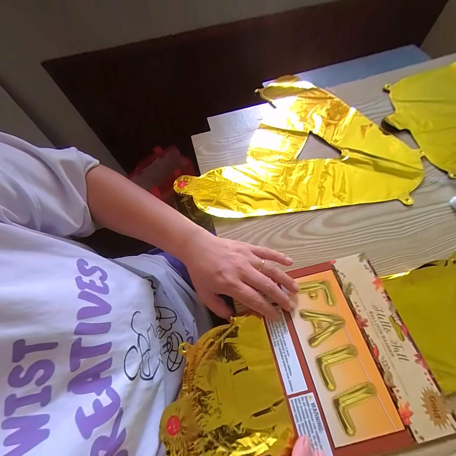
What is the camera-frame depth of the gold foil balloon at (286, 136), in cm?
37.3
